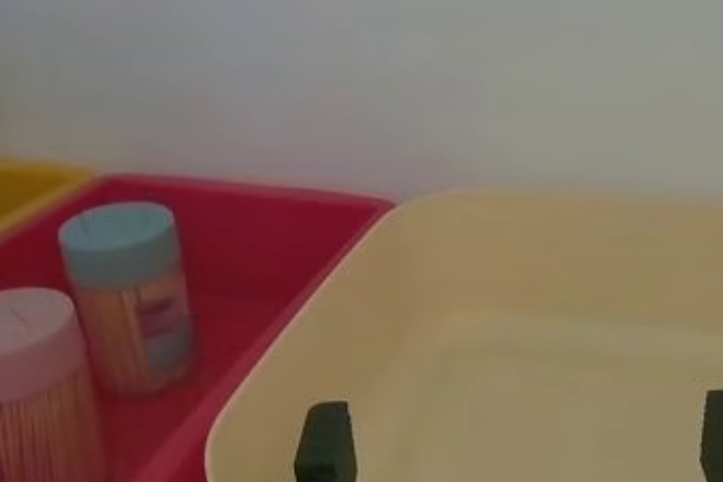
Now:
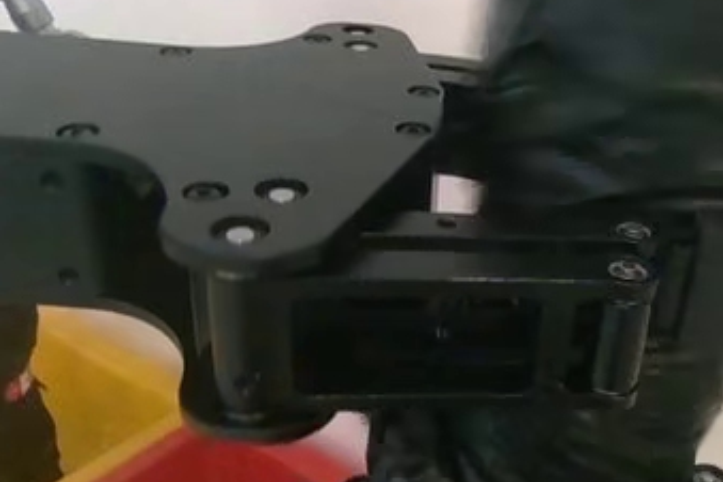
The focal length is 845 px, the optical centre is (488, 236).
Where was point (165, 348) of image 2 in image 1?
[48, 147]
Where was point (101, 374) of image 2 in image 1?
out of view
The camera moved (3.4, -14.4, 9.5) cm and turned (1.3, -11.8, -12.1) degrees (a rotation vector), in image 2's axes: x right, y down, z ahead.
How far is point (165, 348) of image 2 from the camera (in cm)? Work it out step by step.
Match in image 1: (48, 147)
Lens distortion: small
Corrected for the turn = (48, 147) rotated by (-1.3, 11.8, 12.1) degrees = (274, 107)
Parallax in y = 107 - 348 = -241 px
Pixels from centre = 107 - 236 = -129 px
Depth = (focal length * move down - pixels from centre * move ahead) / parallax = (845 * (-14.4) - (-129) * 9.5) / (-241) = (-12168 - (-1225.5)) / (-241) = -10942.5 / (-241) = 45.4 cm
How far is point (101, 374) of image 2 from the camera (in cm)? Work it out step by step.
Match in image 1: out of view, so can't triangulate
Depth by eye ≈ 43.8 cm
